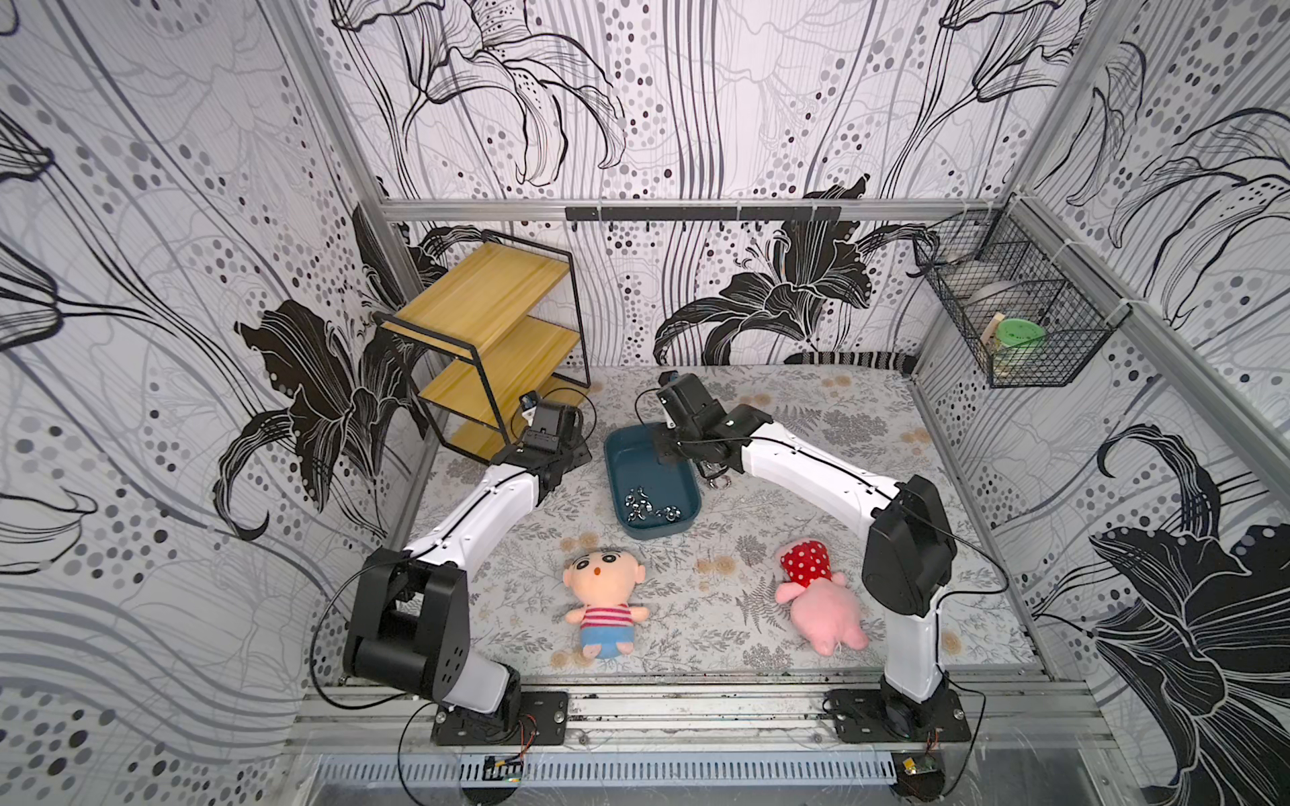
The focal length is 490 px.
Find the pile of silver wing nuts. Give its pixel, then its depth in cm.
(638, 507), 97.9 cm
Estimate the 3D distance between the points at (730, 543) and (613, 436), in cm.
31.9
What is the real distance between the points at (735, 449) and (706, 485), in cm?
41.6
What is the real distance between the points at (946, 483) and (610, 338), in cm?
81.2
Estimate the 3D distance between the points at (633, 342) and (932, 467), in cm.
72.9
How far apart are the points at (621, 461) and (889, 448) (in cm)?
59.0
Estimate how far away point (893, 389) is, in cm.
119.1
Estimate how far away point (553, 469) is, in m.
0.64
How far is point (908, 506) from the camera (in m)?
0.54
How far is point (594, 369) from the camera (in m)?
1.26
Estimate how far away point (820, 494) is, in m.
0.56
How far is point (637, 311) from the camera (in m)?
1.15
